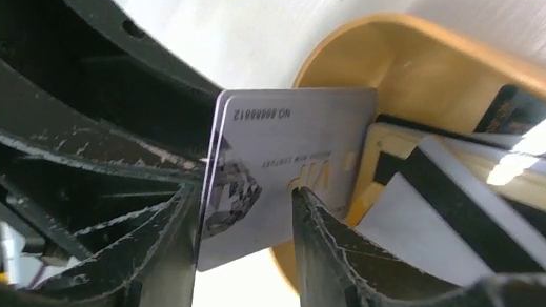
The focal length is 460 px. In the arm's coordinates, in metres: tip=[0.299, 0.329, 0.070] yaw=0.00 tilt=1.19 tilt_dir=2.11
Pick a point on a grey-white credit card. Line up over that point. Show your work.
Grey-white credit card: at (287, 131)
Spot straight below the gripper: (344, 188)
Offset right in the image ≈ 0.015 m (as if seen from straight overhead; perspective puts the point's pixel left of the landing spot)
Offset up in the image ≈ 0.020 m
Image right, in the arm's axes = (cos(yaw), sin(yaw)) = (cos(0.00), sin(0.00)) = (1.000, 0.000)
Image up, in the arm's axes = (-sin(yaw), cos(yaw)) = (0.000, 1.000)
Move = offset right × image right + offset up × image up = 0.015 × (1.000, 0.000) + 0.020 × (0.000, 1.000) = (0.015, 0.020) m
New position = tip + move = (0.299, 0.329) + (0.015, 0.020) = (0.314, 0.349) m
Length of the move = √(0.015² + 0.020²) = 0.025 m
Lined up already (within 0.02 m)? 0.025 ≥ 0.02, so no
